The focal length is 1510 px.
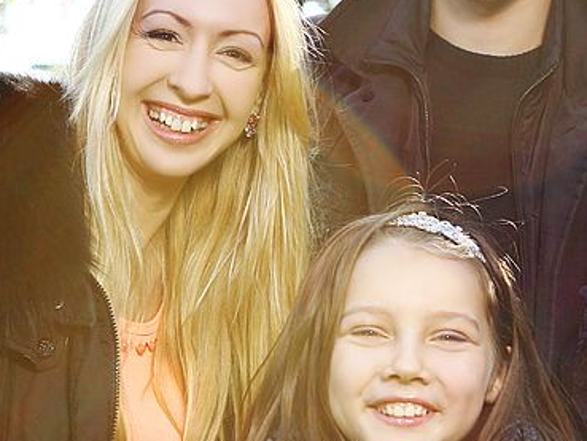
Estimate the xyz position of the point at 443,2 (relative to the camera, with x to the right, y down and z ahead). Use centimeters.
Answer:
(43, -62, 429)

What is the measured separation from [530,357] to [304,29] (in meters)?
1.18

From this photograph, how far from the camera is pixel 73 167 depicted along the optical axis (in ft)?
12.4

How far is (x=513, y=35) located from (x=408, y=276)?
1015 millimetres

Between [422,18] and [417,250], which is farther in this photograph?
[422,18]

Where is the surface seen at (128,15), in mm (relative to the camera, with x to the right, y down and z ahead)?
(-404, -501, 3678)

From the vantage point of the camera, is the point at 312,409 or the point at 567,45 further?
the point at 567,45

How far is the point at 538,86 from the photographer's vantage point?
162 inches

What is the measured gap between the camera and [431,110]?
4247mm

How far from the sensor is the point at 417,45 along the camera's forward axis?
422cm

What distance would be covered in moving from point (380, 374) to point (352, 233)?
1.40 ft

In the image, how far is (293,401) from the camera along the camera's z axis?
3.61m

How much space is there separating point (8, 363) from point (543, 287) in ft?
4.53

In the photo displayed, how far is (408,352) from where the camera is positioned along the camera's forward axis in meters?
3.45

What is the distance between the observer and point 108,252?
3.80 meters

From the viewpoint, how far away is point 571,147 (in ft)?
13.2

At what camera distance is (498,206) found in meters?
4.09

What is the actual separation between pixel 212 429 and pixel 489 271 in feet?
2.58

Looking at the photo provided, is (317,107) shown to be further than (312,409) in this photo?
Yes

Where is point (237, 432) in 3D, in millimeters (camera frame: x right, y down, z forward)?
(-137, 522, 3742)

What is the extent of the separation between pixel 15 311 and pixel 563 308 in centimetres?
140
